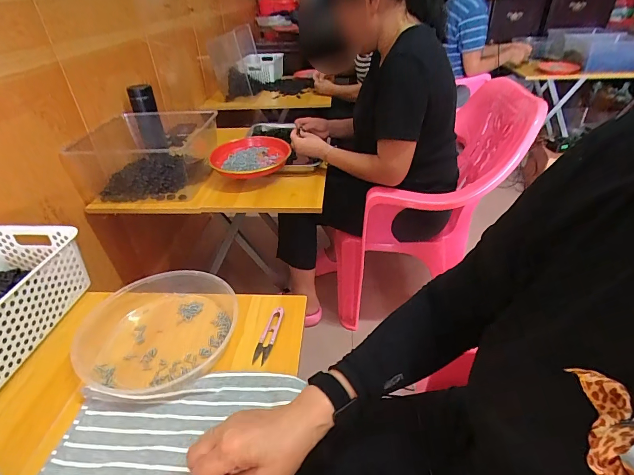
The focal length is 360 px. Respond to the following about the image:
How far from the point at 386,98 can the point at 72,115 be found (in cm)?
82.0

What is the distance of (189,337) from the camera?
0.571 metres

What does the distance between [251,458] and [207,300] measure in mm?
334

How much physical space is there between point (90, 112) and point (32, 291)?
714 millimetres

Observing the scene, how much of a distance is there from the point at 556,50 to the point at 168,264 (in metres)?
2.534

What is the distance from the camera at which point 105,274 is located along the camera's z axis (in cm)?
104.8

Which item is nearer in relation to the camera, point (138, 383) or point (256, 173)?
point (138, 383)

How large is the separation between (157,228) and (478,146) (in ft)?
3.440

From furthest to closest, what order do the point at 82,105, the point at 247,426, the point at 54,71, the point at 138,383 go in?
the point at 82,105
the point at 54,71
the point at 138,383
the point at 247,426

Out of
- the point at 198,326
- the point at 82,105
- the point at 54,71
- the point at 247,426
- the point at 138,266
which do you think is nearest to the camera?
the point at 247,426

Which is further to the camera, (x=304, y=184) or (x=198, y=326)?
(x=304, y=184)

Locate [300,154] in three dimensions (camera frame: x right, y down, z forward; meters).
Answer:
(-0.049, -0.238, 1.046)

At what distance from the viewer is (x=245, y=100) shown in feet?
5.708

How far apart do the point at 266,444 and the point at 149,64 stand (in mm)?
1280

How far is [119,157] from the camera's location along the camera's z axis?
1017mm

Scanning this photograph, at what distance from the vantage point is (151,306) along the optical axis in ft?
2.037

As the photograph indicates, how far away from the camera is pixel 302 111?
5.955 ft

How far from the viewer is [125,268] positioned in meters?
1.253

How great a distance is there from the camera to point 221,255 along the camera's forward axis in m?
1.256

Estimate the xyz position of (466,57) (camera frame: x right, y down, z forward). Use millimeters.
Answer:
(795, -958, 1938)

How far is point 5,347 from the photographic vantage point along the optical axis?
0.505 m

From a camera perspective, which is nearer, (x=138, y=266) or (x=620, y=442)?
(x=620, y=442)

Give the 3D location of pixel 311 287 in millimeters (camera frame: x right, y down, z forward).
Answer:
(-19, 165, 1193)
